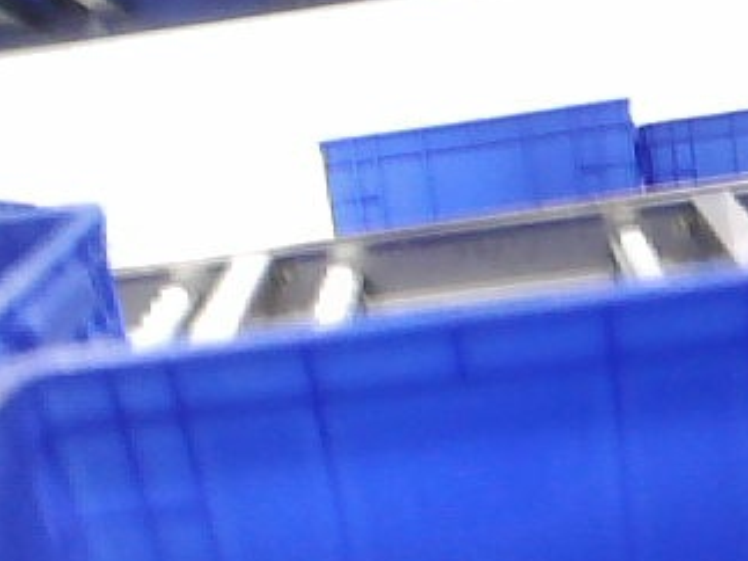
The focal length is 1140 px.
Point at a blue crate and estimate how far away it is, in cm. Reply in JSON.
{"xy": [468, 170], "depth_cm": 157.8}
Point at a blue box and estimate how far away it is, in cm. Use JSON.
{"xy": [721, 147], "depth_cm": 192.4}
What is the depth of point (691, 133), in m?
1.924
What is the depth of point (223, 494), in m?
0.554
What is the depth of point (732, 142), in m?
1.922
